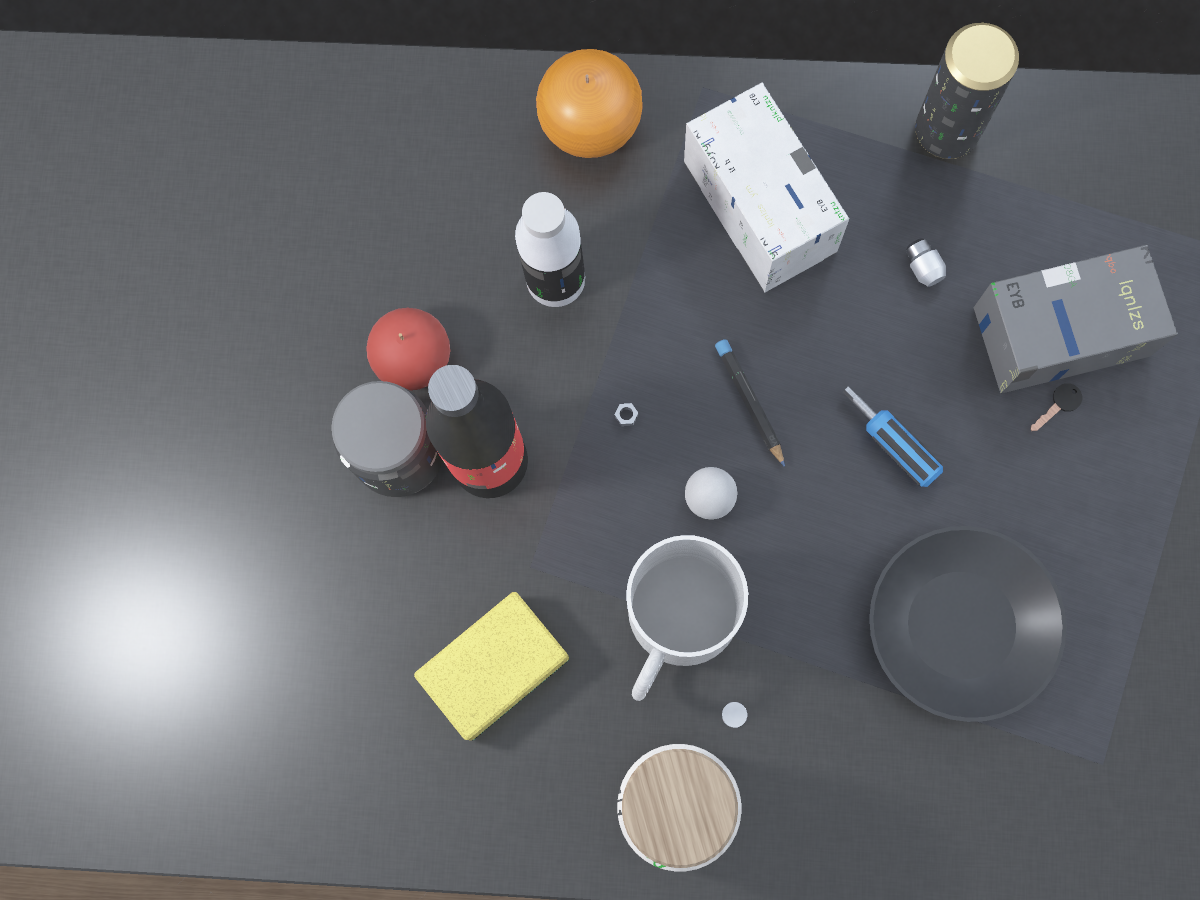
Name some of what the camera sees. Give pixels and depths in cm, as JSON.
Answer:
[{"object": "can", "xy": [966, 89], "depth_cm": 109.0}, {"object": "key", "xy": [1061, 403], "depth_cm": 116.5}]

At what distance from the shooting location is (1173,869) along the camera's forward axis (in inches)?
43.10

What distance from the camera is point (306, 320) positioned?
1201 mm

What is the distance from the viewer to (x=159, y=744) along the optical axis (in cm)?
113.6

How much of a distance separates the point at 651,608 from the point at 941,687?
22.3 cm

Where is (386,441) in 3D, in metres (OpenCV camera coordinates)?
(-0.154, -0.006, 1.081)

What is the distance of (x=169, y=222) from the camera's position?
1.22 meters

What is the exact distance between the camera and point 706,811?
39.26 inches

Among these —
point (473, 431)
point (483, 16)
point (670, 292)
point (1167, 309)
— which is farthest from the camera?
point (483, 16)

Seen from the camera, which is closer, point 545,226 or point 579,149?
point 545,226

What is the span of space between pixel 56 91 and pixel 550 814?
71.7 centimetres

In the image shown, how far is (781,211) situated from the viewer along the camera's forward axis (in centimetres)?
112.6

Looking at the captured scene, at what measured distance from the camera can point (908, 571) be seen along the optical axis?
3.709 feet

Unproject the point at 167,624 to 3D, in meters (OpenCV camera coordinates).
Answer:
(-0.332, 0.134, 1.155)

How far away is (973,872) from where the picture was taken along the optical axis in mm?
1099

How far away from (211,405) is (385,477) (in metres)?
0.19

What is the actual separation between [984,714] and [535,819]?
0.34m

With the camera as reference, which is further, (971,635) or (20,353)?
(20,353)
